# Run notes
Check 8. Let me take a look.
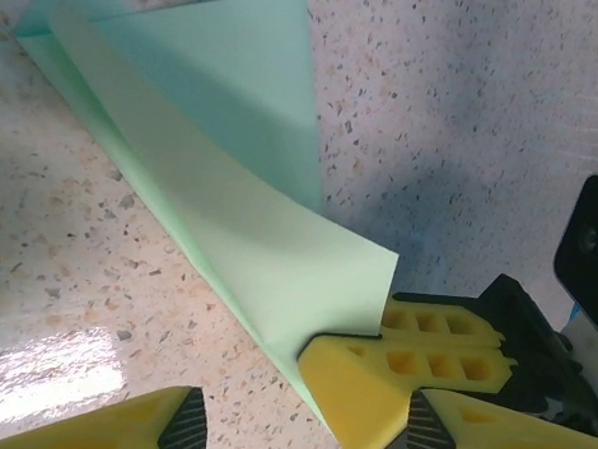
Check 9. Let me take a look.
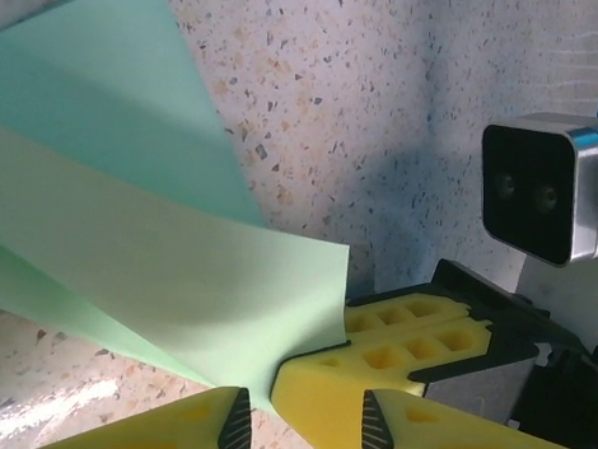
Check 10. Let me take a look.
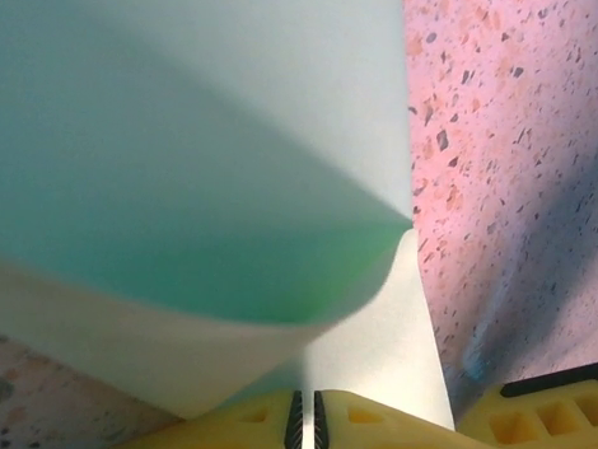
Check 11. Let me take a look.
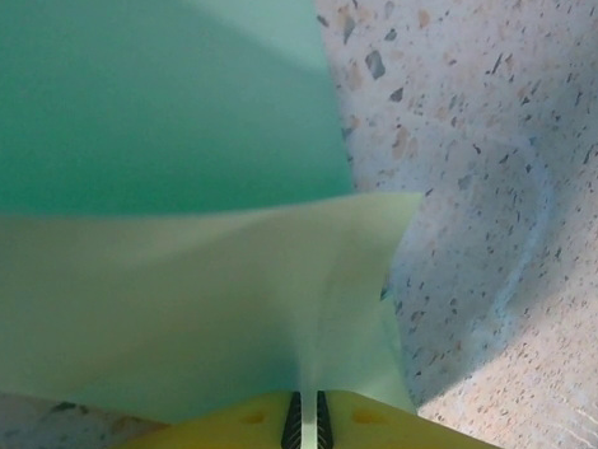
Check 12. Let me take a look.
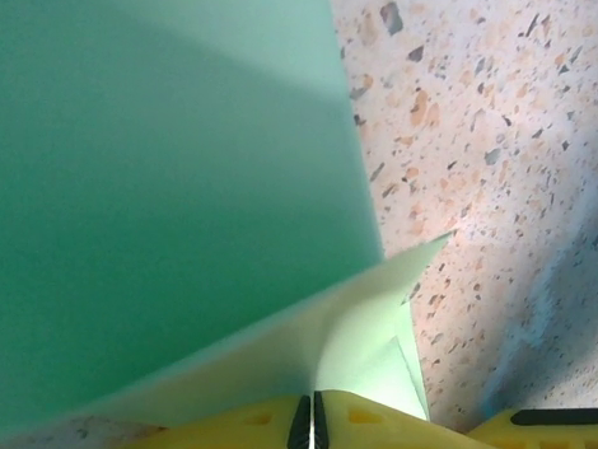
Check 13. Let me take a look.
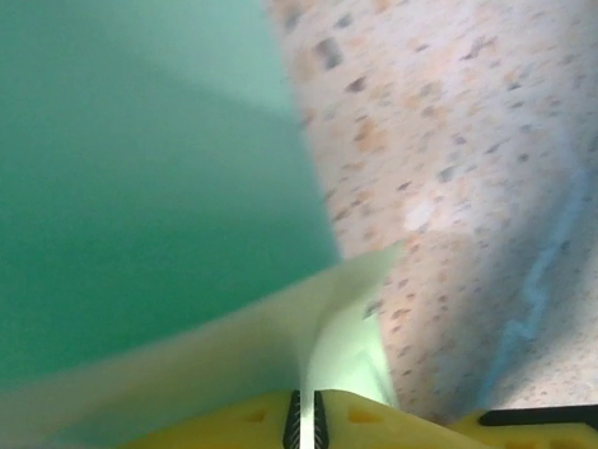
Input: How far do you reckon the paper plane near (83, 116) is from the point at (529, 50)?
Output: 3.4 inches.
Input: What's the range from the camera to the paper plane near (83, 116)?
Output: 2.2 inches.
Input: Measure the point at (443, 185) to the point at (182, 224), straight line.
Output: 2.2 inches.
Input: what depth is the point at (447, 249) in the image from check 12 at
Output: 4.0 inches.
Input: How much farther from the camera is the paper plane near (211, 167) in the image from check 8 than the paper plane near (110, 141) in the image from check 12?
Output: 2.7 inches.
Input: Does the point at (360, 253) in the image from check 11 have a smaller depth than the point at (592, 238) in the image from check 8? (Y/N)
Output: Y.
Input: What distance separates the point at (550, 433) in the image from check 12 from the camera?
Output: 5.2 inches.
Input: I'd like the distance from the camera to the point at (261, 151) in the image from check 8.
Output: 5.7 inches.
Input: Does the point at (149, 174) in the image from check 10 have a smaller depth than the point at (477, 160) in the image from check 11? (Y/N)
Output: Y.
